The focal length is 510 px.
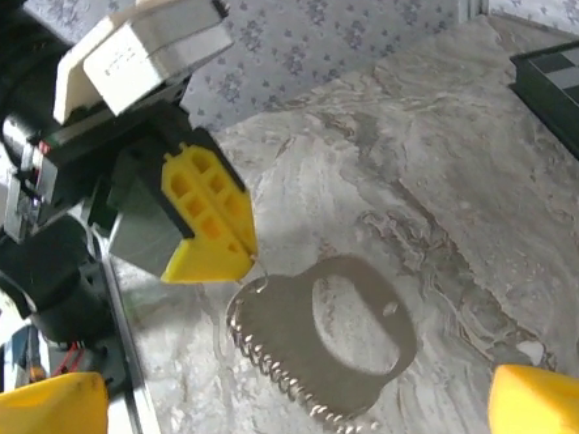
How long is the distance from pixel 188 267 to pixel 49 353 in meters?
0.36

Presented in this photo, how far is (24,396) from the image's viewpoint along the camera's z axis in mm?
83

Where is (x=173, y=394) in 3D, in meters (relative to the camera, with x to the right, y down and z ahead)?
(-0.102, 0.155, 0.451)

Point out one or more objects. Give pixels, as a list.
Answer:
- keyring (324, 335)

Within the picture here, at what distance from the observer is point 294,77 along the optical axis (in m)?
0.84

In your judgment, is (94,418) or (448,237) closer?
(94,418)

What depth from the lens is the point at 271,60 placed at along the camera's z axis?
2.654 feet

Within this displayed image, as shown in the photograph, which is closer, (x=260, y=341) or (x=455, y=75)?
(x=260, y=341)

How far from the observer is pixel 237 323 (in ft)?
1.61

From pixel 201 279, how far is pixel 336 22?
2.263 feet

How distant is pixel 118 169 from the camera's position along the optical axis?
0.22 metres

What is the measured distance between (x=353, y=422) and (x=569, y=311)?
200 mm

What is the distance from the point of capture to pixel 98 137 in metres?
0.21

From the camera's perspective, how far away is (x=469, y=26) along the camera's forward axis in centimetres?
84.0

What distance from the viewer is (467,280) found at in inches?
18.38

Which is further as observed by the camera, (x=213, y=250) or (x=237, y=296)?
(x=237, y=296)

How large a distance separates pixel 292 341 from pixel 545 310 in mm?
218

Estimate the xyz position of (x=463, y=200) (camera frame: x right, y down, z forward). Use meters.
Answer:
(0.185, -0.018, 0.542)
